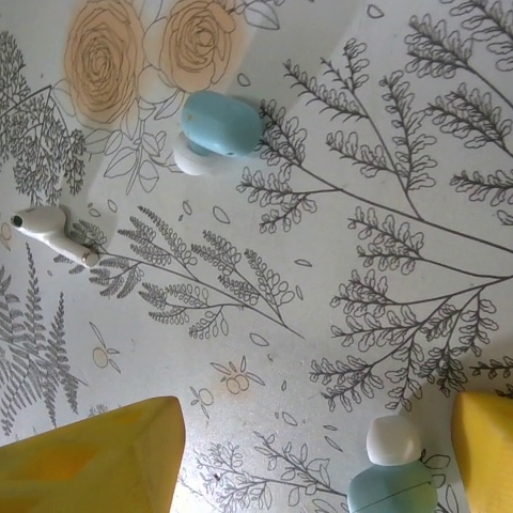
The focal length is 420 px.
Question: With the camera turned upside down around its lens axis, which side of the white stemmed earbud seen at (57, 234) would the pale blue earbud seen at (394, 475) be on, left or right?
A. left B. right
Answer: A. left

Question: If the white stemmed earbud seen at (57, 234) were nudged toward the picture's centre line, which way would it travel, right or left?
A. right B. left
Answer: A. right

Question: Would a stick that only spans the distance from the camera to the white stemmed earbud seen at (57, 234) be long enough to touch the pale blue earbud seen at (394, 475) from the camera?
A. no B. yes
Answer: B. yes

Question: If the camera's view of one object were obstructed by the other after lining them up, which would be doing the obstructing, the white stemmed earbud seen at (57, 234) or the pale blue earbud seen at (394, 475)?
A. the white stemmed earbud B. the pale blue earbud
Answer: B. the pale blue earbud

